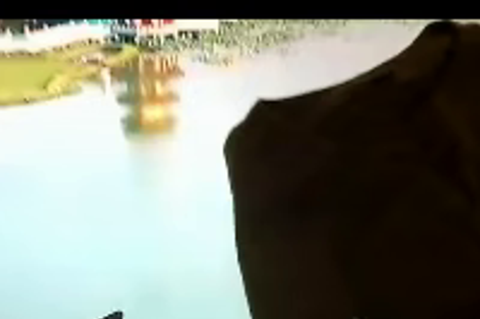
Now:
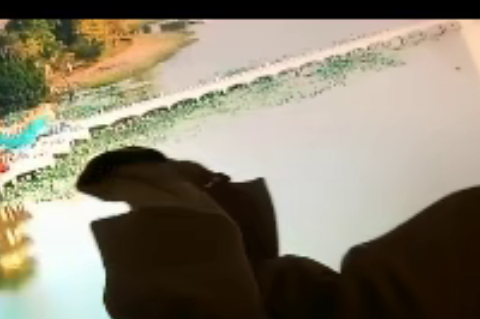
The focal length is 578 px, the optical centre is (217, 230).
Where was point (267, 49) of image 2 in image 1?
out of view
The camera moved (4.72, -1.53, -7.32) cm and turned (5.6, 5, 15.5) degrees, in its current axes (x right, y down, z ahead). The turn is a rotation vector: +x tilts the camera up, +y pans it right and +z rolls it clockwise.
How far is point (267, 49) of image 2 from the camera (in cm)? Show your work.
In image 1: out of view, so can't triangulate
Estimated depth ≈ 52.3 cm
